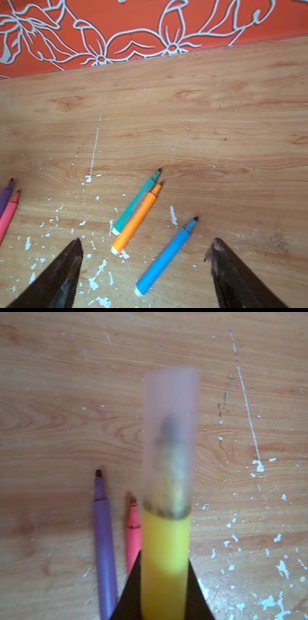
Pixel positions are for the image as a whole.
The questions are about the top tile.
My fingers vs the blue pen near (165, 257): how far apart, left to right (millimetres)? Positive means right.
28
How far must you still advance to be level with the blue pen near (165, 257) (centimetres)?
8.3
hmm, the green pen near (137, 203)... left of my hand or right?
left
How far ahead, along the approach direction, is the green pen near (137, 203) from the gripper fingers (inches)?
6.0
